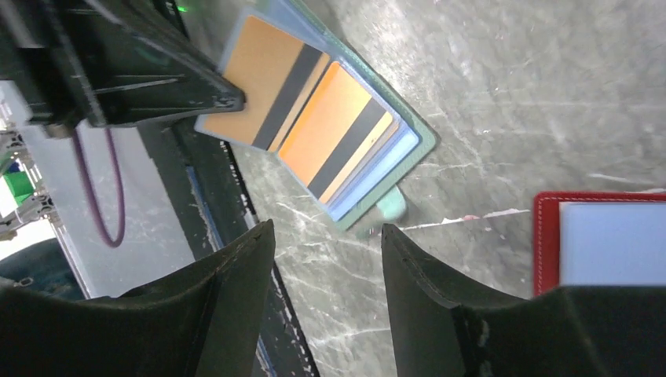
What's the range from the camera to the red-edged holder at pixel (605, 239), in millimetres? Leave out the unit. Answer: 164
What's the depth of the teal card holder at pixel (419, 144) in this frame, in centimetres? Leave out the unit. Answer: 21.2
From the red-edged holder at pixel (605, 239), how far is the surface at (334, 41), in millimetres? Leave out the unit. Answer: 189
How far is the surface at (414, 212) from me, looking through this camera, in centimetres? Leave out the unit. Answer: 22.8
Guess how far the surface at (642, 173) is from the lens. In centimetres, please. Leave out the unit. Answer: 15.8
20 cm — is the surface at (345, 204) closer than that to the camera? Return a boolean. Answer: false
